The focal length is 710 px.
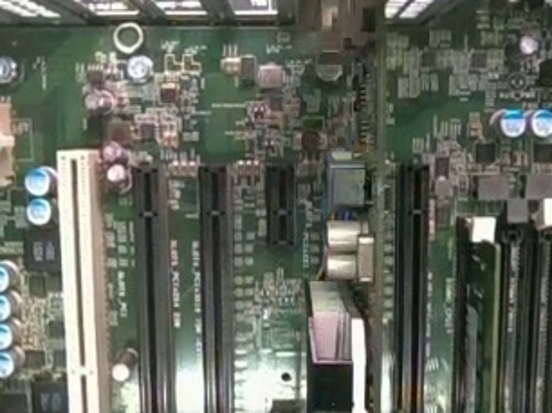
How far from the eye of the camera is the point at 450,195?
22.4 centimetres

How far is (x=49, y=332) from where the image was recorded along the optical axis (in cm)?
23.0

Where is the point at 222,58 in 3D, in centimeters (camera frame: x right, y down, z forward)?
(-1.6, -4.5, 22.1)

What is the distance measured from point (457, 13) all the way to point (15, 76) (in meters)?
0.137

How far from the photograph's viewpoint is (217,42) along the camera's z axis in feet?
0.724

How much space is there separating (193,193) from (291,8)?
6.6 centimetres

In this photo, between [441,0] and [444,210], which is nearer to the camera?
[441,0]

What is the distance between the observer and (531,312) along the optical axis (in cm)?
22.5

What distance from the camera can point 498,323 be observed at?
226mm

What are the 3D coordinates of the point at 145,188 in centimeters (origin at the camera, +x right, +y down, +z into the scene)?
(-3.9, -0.5, 21.8)

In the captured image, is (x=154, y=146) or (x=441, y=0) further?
(x=154, y=146)

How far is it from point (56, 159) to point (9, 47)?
0.132 ft

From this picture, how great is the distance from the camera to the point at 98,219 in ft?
0.727

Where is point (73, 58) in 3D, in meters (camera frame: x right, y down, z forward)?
(-0.062, -0.045, 0.221)

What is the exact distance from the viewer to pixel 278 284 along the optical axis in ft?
0.746

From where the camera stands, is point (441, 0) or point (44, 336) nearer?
point (441, 0)

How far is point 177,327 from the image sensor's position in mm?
229

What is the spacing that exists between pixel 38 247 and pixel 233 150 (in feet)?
0.221

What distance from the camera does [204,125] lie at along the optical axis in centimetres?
22.3

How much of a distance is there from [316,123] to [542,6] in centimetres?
7.5
